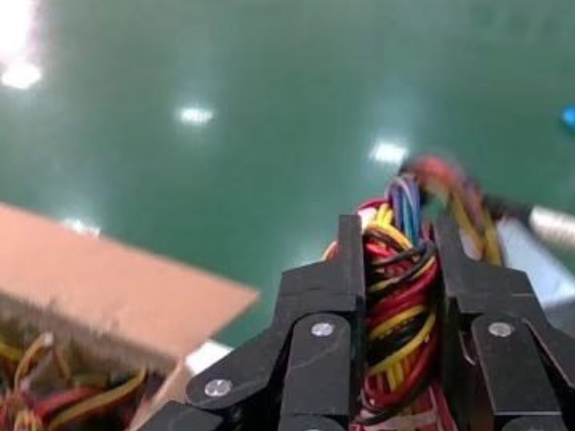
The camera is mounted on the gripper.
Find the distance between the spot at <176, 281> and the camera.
25.4 inches.

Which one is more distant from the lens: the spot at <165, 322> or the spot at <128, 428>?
The spot at <165, 322>.

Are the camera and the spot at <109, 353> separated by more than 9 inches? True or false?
True.

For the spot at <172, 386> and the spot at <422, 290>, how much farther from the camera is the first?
14.4 inches.

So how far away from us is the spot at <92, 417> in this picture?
19.6 inches.

